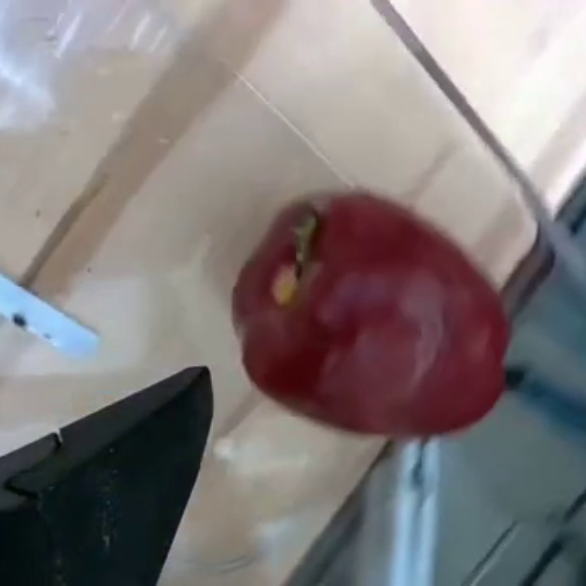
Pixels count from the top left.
Q: According to the camera on the gripper, do we move up or down to point at the small red apple near <371, 314>?
A: Up
